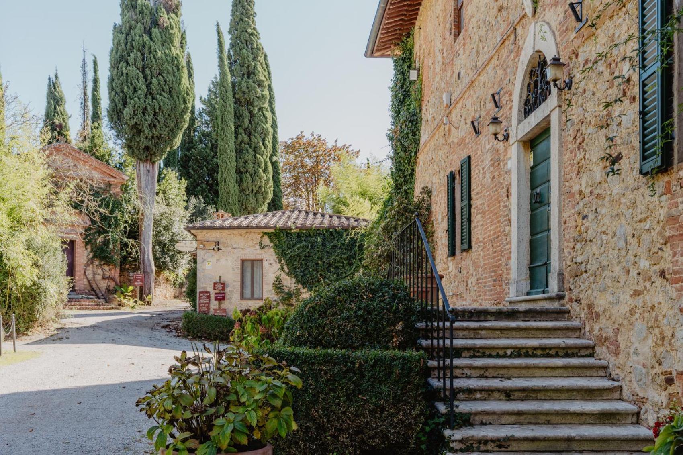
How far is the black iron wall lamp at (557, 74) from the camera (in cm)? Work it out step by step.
Opposite edges: (552, 57), (569, 90)
Actual size ≈ 35.8 cm
Apparent size = √((569 - 552)² + (90 - 57)²) = 37 px
Focal length ≈ 570 px
Depth = focal length · actual size / apparent size = 570 · 35.8 / 37 = 551.5 cm
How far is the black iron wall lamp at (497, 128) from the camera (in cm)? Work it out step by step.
Opposite edges: (491, 118), (508, 140)
Actual size ≈ 36.1 cm
Apparent size = √((508 - 491)² + (140 - 118)²) = 28 px
Depth = focal length · actual size / apparent size = 570 · 36.1 / 28 = 734.9 cm
